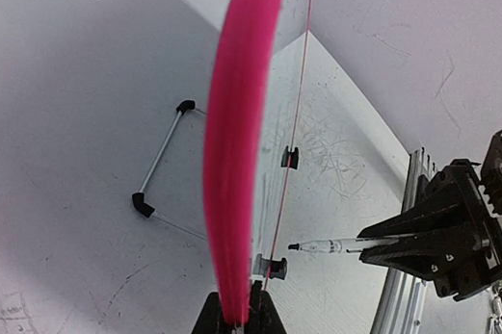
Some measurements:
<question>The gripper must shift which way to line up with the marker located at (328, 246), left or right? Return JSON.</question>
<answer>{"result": "right"}</answer>
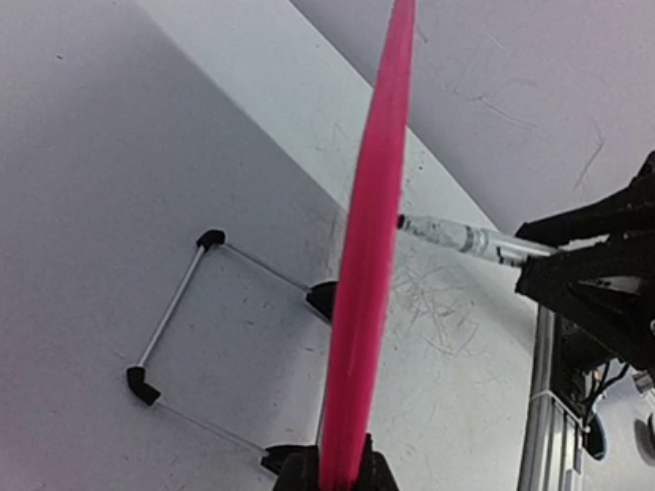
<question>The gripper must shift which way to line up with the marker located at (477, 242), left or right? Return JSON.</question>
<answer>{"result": "right"}</answer>
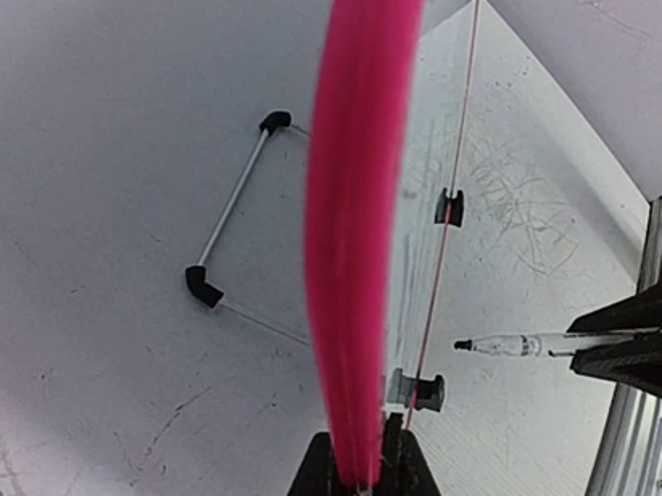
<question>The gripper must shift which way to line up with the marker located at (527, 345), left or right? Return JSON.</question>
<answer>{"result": "right"}</answer>
